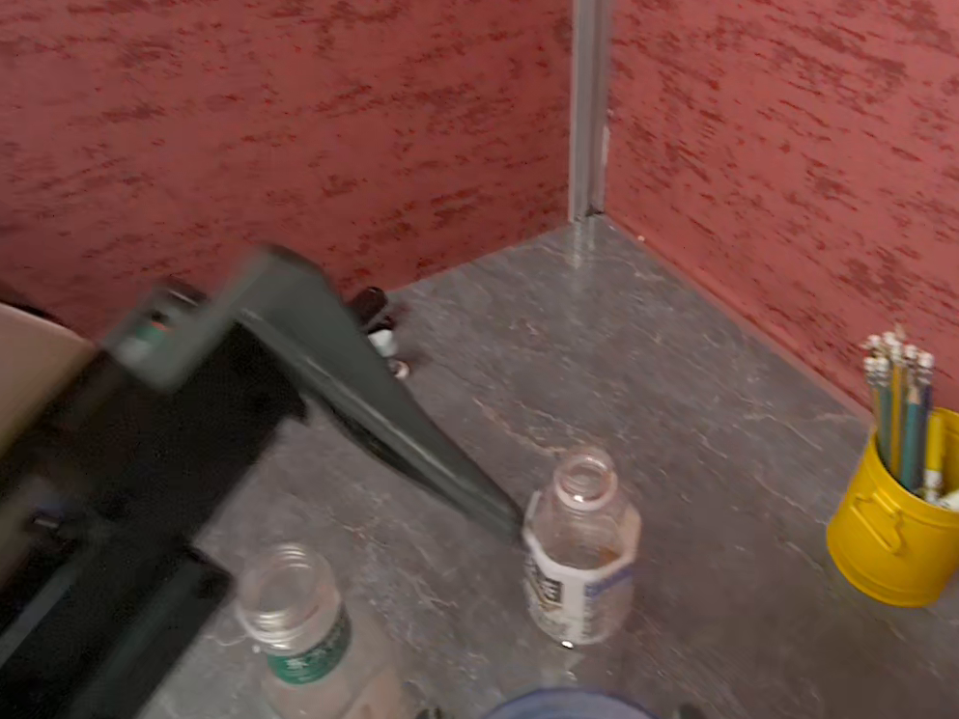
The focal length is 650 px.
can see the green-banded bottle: true
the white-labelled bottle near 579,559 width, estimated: 2.3 in
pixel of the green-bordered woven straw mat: green-bordered woven straw mat not visible
